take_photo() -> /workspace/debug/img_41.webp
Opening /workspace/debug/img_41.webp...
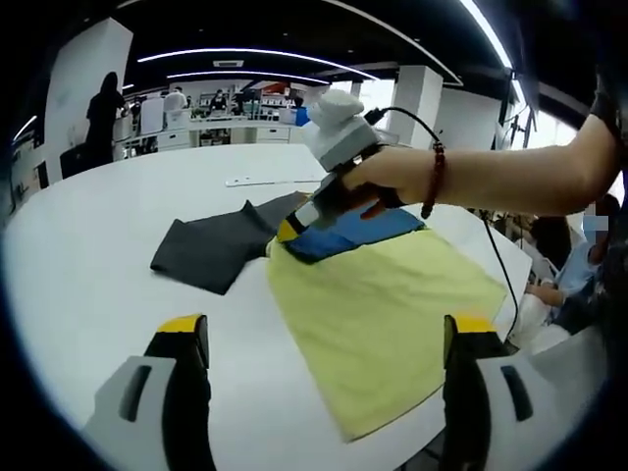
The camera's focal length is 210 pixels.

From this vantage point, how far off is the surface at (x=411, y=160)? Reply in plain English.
The distance from the camera to the surface at (x=411, y=160) comes out to 0.167 meters.
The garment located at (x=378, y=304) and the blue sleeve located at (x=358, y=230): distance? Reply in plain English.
Straight-line distance, the garment located at (x=378, y=304) to the blue sleeve located at (x=358, y=230): 0.160 meters.
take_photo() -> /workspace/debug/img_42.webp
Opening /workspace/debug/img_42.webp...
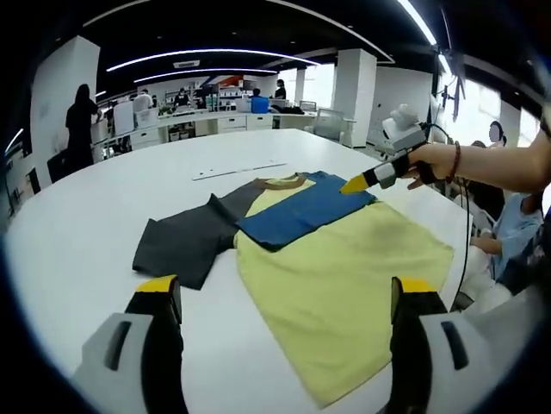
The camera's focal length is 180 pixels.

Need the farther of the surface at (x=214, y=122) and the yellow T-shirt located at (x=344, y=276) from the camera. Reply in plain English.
Of the surface at (x=214, y=122) and the yellow T-shirt located at (x=344, y=276), the more remote from the camera is the surface at (x=214, y=122).
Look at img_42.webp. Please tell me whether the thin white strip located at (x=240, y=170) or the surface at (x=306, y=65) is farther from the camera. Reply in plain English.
Checking the thin white strip located at (x=240, y=170) against the surface at (x=306, y=65), the farther from the camera turns out to be the surface at (x=306, y=65).
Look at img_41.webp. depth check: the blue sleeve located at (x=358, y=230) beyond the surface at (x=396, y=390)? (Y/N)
Y
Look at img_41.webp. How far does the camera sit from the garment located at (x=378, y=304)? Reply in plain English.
The distance from the camera to the garment located at (x=378, y=304) is 0.230 meters.
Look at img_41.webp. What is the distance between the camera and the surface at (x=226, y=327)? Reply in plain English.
The surface at (x=226, y=327) has a depth from the camera of 0.172 meters.
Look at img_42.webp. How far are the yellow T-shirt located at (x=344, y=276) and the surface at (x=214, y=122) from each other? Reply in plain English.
Measured in 3D, the distance from the yellow T-shirt located at (x=344, y=276) to the surface at (x=214, y=122) is 2.500 meters.
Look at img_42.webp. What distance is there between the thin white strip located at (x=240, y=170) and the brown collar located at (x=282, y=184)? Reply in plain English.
The brown collar located at (x=282, y=184) lies at a distance from the thin white strip located at (x=240, y=170) of about 0.150 meters.
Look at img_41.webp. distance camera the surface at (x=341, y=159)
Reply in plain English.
Along the camera's viewing axis, the surface at (x=341, y=159) is 0.198 meters out.
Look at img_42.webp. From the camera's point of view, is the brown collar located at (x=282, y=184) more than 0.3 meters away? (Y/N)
Y
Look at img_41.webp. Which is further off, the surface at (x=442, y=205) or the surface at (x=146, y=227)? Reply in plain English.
Between the surface at (x=442, y=205) and the surface at (x=146, y=227), the greater distance from the camera belongs to the surface at (x=442, y=205).
